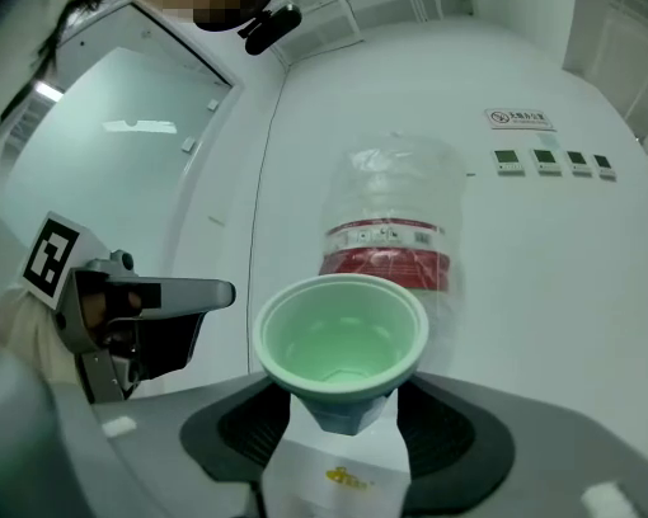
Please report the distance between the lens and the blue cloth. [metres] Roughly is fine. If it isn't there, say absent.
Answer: absent
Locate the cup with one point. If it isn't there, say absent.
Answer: 341,339
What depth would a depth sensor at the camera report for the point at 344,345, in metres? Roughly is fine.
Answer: Roughly 0.10 meters from the viewpoint.
